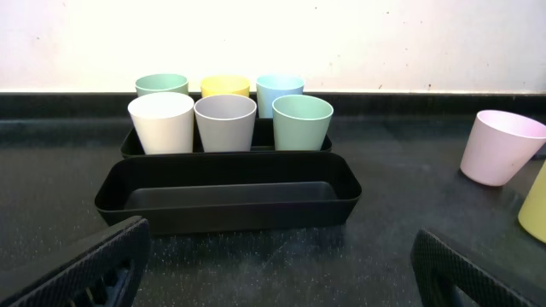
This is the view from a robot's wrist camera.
How big is the gap between the gripper tips and the black tray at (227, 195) in millimeters? Roughly is fine. about 233mm
